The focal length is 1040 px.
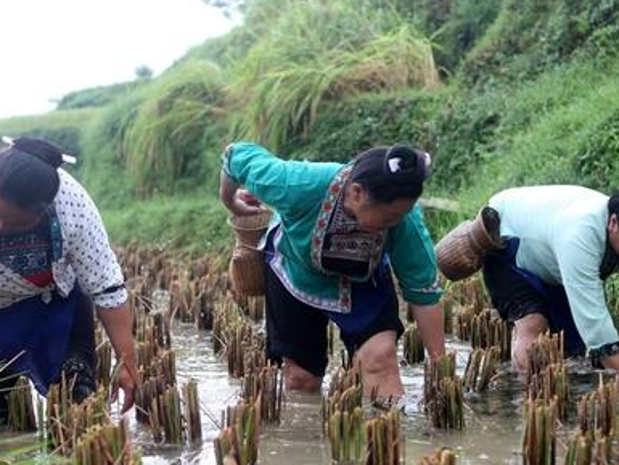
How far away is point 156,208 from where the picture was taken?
13548mm

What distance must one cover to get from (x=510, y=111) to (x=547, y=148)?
166 centimetres

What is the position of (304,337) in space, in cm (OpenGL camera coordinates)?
(-2, -49, -488)

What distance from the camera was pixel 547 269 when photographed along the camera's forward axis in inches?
201

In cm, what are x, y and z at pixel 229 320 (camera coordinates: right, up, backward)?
(-48, -53, -622)

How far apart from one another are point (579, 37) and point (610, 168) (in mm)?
3485

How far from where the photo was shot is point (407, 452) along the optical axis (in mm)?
3786

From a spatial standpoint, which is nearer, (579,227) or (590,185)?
(579,227)

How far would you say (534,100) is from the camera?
9.80m

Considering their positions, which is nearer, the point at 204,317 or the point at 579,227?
the point at 579,227

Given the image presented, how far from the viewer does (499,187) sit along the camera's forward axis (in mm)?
8412

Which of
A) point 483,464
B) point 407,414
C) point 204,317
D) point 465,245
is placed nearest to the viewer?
point 483,464

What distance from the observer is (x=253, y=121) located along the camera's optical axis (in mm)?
12086

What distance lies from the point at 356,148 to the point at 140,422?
7089 millimetres

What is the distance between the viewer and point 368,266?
4.54 meters

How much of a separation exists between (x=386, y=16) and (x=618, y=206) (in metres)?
8.98

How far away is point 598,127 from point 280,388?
425 cm

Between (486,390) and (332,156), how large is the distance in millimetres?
6701

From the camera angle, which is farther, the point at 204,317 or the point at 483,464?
the point at 204,317

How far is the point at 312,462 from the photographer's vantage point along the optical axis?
145 inches

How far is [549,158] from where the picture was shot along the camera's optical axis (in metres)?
8.17

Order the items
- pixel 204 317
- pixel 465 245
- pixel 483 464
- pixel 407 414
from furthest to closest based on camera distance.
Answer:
pixel 204 317, pixel 465 245, pixel 407 414, pixel 483 464

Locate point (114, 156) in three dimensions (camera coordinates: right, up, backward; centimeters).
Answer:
(-326, 127, -1762)
